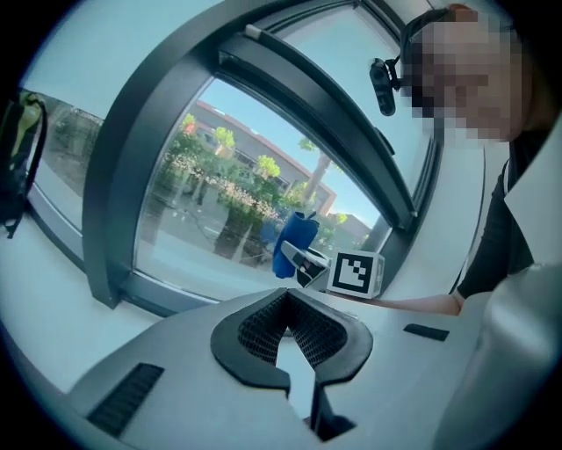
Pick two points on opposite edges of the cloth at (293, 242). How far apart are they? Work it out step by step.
Actual span ≈ 6.7 cm
Opposite edges: (279, 235), (306, 250)
Apparent span = √((306 - 279)² + (250 - 235)²) = 31 px
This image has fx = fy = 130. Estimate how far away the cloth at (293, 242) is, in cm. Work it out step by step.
Distance = focal length · actual span / apparent span = 130 · 6.7 / 31 = 28.1 cm
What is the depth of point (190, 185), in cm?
28.6
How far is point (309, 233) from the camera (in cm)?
27.3
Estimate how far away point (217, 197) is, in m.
0.318
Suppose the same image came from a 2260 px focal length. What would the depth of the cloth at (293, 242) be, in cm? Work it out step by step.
Distance = focal length · actual span / apparent span = 2260 · 6.7 / 31 = 488.5 cm
